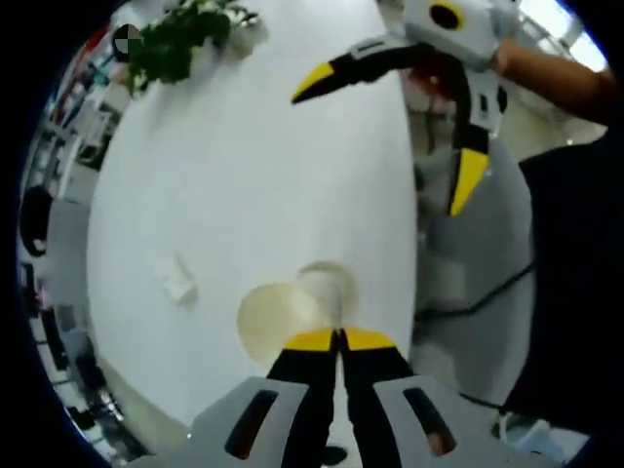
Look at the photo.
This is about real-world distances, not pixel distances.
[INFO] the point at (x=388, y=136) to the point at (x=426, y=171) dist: 3.6 inches
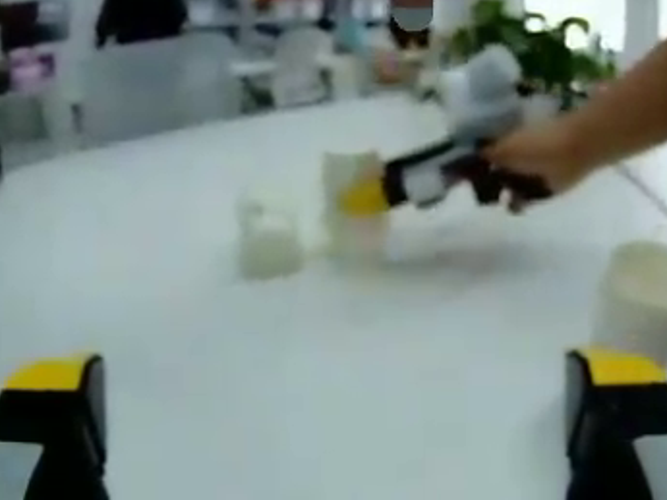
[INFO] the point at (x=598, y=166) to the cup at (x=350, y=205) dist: 9.0 inches
